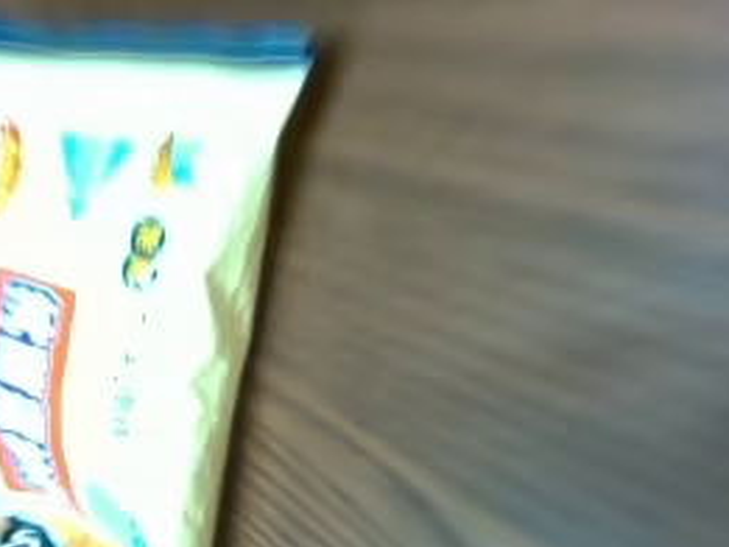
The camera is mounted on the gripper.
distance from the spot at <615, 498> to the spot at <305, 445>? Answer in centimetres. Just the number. 8.2
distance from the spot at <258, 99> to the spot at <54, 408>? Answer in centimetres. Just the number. 10.4
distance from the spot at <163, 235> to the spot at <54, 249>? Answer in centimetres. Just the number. 3.8
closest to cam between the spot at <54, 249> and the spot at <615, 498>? spot at <615, 498>
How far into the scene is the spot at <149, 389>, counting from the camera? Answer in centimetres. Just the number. 24.0
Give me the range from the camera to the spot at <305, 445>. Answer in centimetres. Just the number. 25.0
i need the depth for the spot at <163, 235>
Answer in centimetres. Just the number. 23.3
